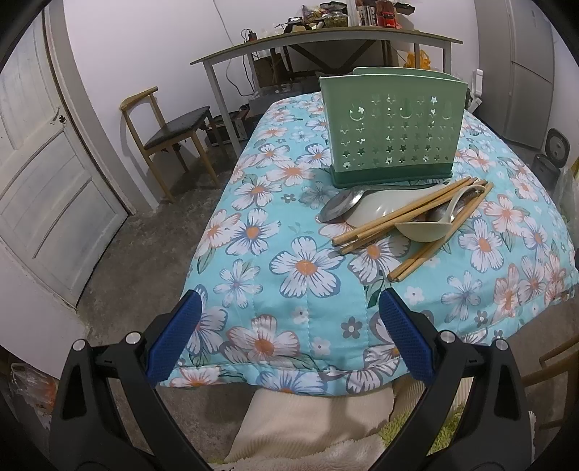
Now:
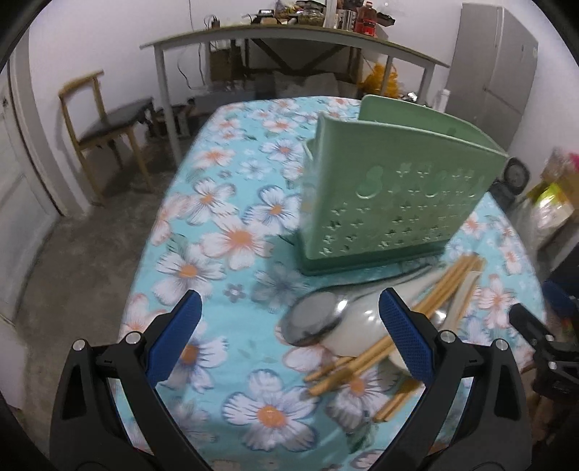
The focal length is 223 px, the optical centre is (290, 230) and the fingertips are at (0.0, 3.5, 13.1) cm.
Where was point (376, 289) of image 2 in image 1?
[386, 190]
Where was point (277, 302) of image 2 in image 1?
[316, 202]
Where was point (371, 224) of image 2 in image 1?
[370, 140]
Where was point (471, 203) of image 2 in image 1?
[452, 126]
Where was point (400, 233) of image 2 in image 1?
[398, 151]
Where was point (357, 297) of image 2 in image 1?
[369, 191]
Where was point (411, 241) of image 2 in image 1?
[412, 161]
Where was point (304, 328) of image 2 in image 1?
[333, 211]
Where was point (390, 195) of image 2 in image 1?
[374, 118]
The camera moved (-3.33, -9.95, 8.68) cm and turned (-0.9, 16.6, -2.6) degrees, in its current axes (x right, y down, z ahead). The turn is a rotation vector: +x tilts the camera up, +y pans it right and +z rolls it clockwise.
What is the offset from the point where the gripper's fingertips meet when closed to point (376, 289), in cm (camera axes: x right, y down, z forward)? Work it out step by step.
In image 1: (386, 190)
Lens distortion: too large to triangulate
Estimated depth ≈ 18.0 cm
Right of the camera ≈ 7.4 cm
Down from the camera ≈ 5.2 cm
Offset = (right, down, depth) - fingertips = (7.4, 5.2, 18.0) - (0.0, 3.5, 13.1) = (7.4, 1.7, 4.9) cm
Between the fingers? no
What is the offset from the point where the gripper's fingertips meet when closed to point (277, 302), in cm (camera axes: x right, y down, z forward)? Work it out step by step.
In image 1: (316, 202)
Lens distortion: small
Without the rotation = (316, 202) rotated by (0.9, -16.6, 2.6) degrees = (252, 198)
Disparity in y = 198 - 302 = -104 px
Pixels from centre = 198 - 230 = -32 px
Depth = (focal length · move down - pixels from centre · move ahead) / disparity = (223 · (-9.95) - (-32) · 8.68) / (-104) = (-2218.85 - (-277.76)) / (-104) = -1941.09 / (-104) = 18.7 cm
Right of the camera ≈ -1.2 cm
Down from the camera ≈ 6.3 cm
Offset = (right, down, depth) - fingertips = (-1.2, 6.3, 18.7) - (0.0, 3.5, 13.1) = (-1.2, 2.8, 5.6) cm
Between the fingers? no
